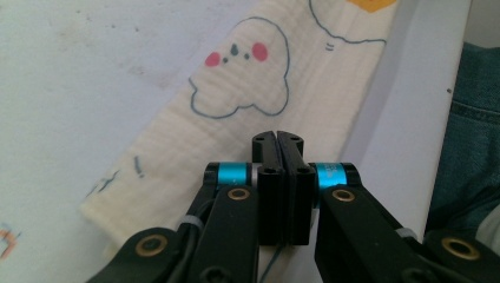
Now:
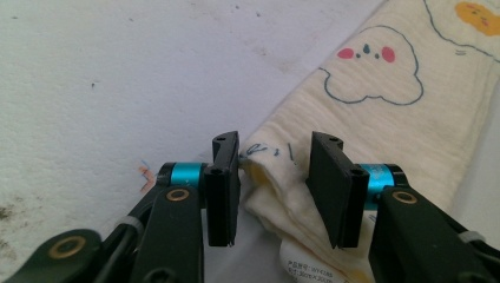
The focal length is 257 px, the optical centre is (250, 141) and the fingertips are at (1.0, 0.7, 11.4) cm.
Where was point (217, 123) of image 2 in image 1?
[88, 162]
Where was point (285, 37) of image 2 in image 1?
[166, 47]
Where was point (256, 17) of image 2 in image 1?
[134, 32]
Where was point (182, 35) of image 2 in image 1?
[50, 73]
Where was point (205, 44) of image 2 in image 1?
[76, 76]
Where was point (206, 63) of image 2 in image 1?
[77, 97]
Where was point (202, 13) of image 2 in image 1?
[72, 42]
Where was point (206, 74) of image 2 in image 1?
[77, 111]
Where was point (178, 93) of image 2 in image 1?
[45, 139]
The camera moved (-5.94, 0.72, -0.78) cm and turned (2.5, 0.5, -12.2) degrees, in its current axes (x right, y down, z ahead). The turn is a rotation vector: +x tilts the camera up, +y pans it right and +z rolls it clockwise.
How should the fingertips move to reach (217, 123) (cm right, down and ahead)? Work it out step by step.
Match in image 1: (88, 162)
Lens distortion: small
Without the rotation = (88, 162) rotated by (-2.5, -0.5, 12.2) degrees = (83, 138)
Disparity in x = 83 - 217 = -134 px
Pixels from centre = 83 - 250 = -167 px
Depth = (focal length * move right - pixels from centre * move ahead) / disparity = (257 * (-5.94) - (-167) * (-0.78)) / (-134) = (-1526.58 - 130.26) / (-134) = -1656.84 / (-134) = 12.4 cm
Right of the camera = (x - centre x) * depth / focal length = (217 - 250) * 12.4 / 257 = -1.6 cm
Down from the camera = (y - centre y) * depth / focal length = (123 - 141) * 12.4 / 257 = -0.9 cm
Offset = (right, down, depth) - fingertips = (-1.6, -0.9, 12.4) - (1.0, 0.7, 11.4) = (-2.6, -1.6, 1.0) cm
Between the fingers? maybe
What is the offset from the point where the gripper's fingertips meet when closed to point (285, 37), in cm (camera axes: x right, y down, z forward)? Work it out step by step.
Match in image 1: (166, 47)
Lens distortion: small
Without the rotation = (166, 47) rotated by (-2.5, -0.5, 12.2) degrees = (185, 44)
Disparity in x = 185 - 285 = -100 px
Pixels from centre = 185 - 250 = -65 px
Depth = (focal length * move right - pixels from centre * move ahead) / disparity = (257 * (-5.94) - (-65) * (-0.78)) / (-100) = (-1526.58 - 50.7) / (-100) = -1577.28 / (-100) = 15.8 cm
Right of the camera = (x - centre x) * depth / focal length = (285 - 250) * 15.8 / 257 = 2.2 cm
Down from the camera = (y - centre y) * depth / focal length = (37 - 141) * 15.8 / 257 = -6.4 cm
Offset = (right, down, depth) - fingertips = (2.2, -6.4, 15.8) - (1.0, 0.7, 11.4) = (1.2, -7.1, 4.4) cm
Between the fingers? no
